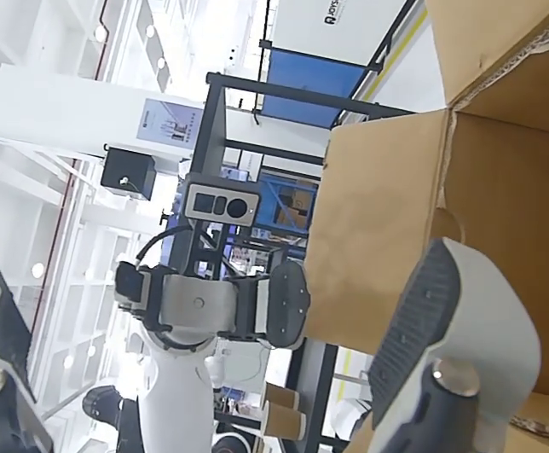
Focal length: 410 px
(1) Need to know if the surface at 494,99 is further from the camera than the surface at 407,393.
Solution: Yes.
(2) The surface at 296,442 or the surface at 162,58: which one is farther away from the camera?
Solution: The surface at 162,58.
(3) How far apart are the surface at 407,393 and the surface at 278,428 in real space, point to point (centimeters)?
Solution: 86.9 centimetres.
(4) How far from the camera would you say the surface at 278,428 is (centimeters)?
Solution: 85.3 centimetres.
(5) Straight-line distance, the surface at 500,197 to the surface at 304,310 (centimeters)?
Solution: 20.8 centimetres.
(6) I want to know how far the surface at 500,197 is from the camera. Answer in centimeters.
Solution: 36.0 centimetres.
